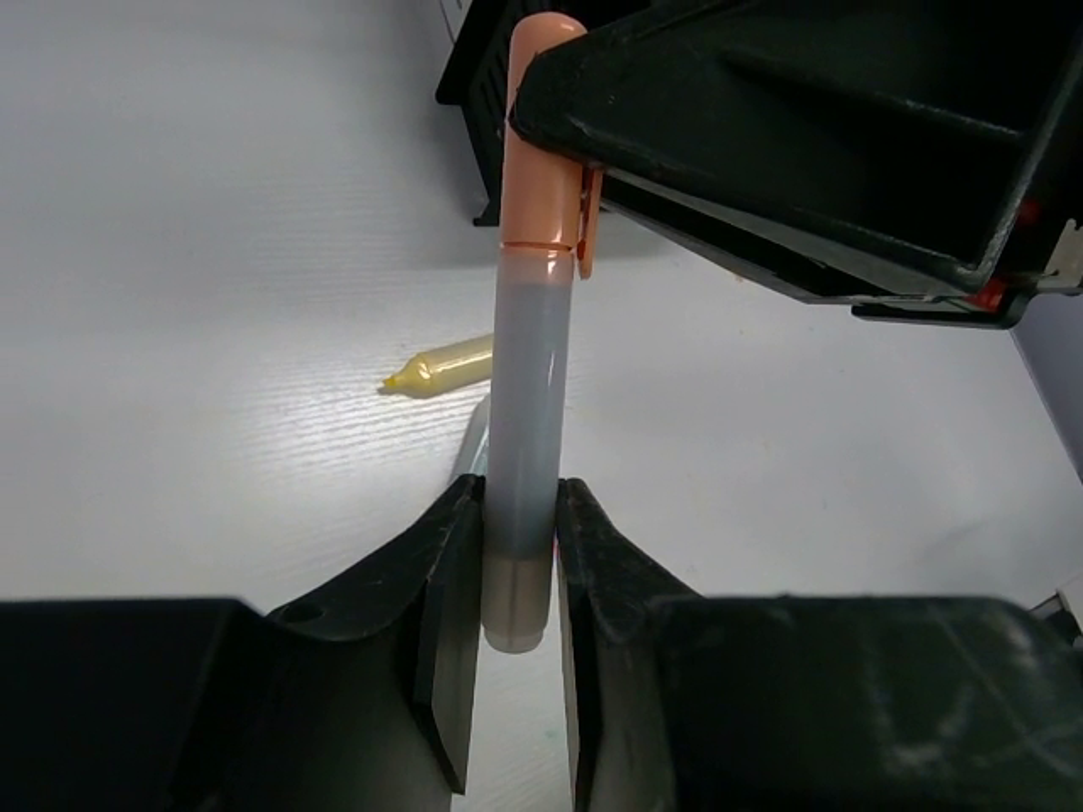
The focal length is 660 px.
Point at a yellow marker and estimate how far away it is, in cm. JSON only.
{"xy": [449, 367], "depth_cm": 38.2}
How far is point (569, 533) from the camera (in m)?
0.11
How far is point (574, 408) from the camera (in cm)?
42.6
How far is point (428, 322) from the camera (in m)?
0.40
